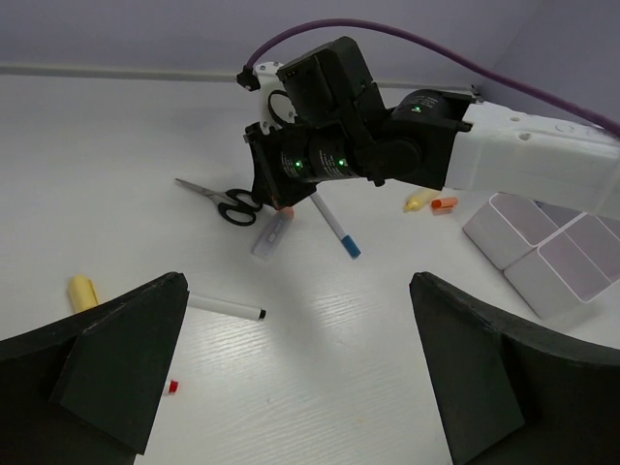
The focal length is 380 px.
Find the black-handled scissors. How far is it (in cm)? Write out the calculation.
Location: (235, 201)
Opposite edges: (190, 182), (256, 215)
Span in the image = sqrt((256 - 190)^2 + (215 - 182)^2) = 74 px
Actual span: about 9.6 cm
Depth = focal length * actual span / span in the image = 380 * 9.6 / 74 = 49.3 cm
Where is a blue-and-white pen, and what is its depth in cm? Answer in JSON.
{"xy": [347, 241], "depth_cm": 51.4}
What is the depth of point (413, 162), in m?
0.300
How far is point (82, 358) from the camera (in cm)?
8.4
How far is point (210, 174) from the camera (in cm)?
51.3
